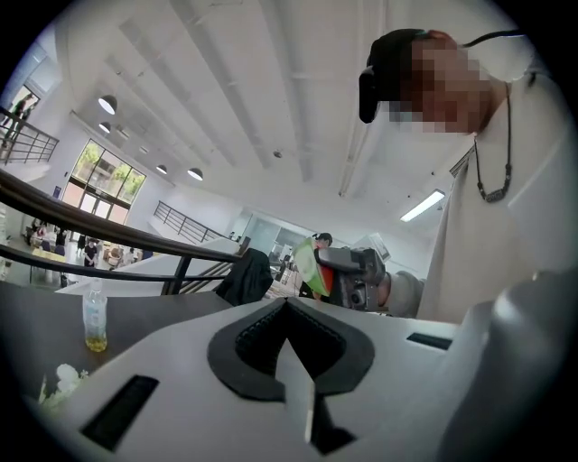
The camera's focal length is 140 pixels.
Q: What is the direct line distance between the surface at (381, 294) and the surface at (323, 258)? No need to be exact.
A: It comes to 0.2 meters.
Q: What's the spatial distance between the held slice at (313, 270) and the surface at (319, 153)? No need to be exact.
A: Just about 3.4 meters.
Q: Checking: how far is the surface at (323, 258) from my camera right now? No need to be exact.
A: It's 0.2 meters away.
Q: How far is the held slice at (313, 270) from where the picture was taken? No need to be exact.
A: Looks like 0.2 meters.
Q: Looking at this photo, what's the depth of the surface at (381, 294)? No need to be exact.
A: 0.2 meters, roughly.
Q: Which of the two, the surface at (319, 153) or the surface at (350, 203), is further from the camera?
A: The surface at (350, 203) is further.
